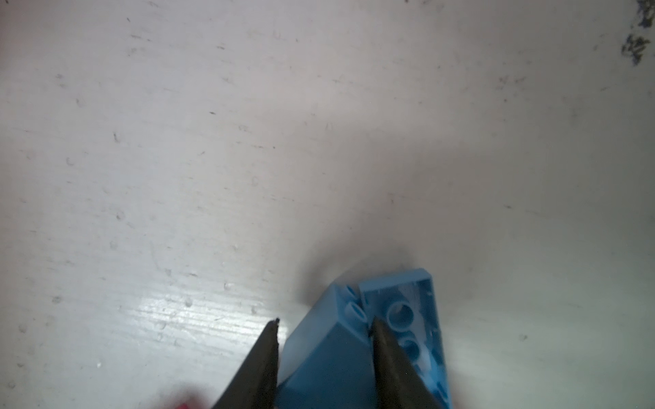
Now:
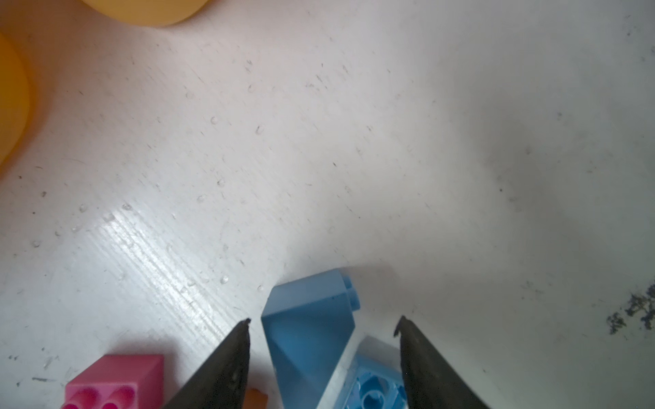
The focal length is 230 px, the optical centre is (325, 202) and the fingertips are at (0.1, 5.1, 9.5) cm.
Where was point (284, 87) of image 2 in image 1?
[109, 74]
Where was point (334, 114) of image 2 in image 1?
[175, 60]
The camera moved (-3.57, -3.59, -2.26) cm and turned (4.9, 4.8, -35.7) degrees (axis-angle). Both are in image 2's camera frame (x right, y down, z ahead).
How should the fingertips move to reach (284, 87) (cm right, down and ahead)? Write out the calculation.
In image 1: (109, 74)
Lens distortion: small
Without the rotation = (109, 74) rotated by (-4.9, -4.8, 35.7) degrees = (201, -15)
Disparity in y = -15 - 87 = -102 px
Pixels from centre = -15 - 202 = -217 px
Depth = (focal length * move down - pixels from centre * move ahead) / disparity = (230 * (-3.59) - (-217) * (-2.26)) / (-102) = (-825.7 - 490.42) / (-102) = -1316.12 / (-102) = 12.9 cm
Right of the camera ≈ -2.3 cm
Down from the camera ≈ -6.0 cm
From the fingertips = (right, down, depth) - fingertips = (-2.3, -6.0, 12.9) - (0.1, 5.1, 9.5) = (-2.4, -11.1, 3.4) cm
Between the fingers? no
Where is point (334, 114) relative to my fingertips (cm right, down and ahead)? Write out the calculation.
In image 1: (175, 60)
Lens distortion: small
Without the rotation = (175, 60) rotated by (-4.9, -4.8, 35.7) degrees = (263, 16)
Disparity in y = 16 - 114 = -98 px
Pixels from centre = 16 - 202 = -186 px
Depth = (focal length * move down - pixels from centre * move ahead) / disparity = (230 * (-3.59) - (-186) * (-2.26)) / (-98) = (-825.7 - 420.36) / (-98) = -1246.06 / (-98) = 12.7 cm
Right of the camera ≈ 0.5 cm
Down from the camera ≈ -4.6 cm
From the fingertips = (right, down, depth) - fingertips = (0.5, -4.6, 12.7) - (0.1, 5.1, 9.5) = (0.4, -9.7, 3.2) cm
Between the fingers? no
